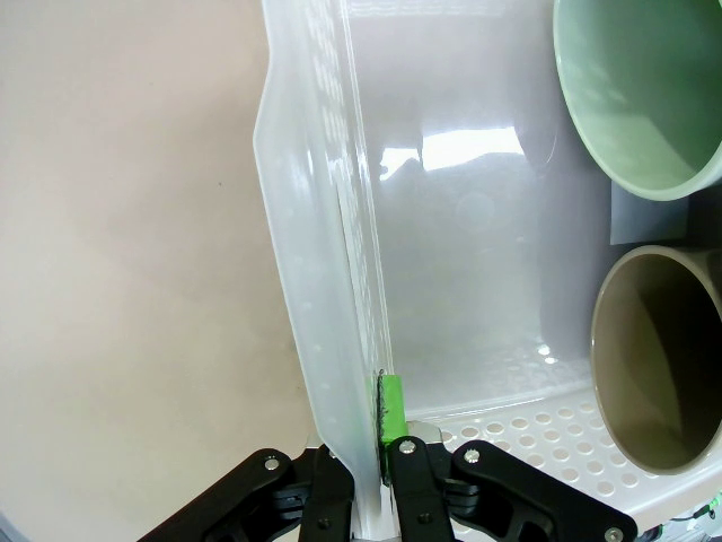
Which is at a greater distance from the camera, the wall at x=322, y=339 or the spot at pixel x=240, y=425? The spot at pixel x=240, y=425, by depth.
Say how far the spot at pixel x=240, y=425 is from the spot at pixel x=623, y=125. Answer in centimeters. They're about 22.8 centimeters apart.
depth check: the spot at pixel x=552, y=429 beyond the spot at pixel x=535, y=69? yes
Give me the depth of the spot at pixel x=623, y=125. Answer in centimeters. That's 14.0 centimeters.
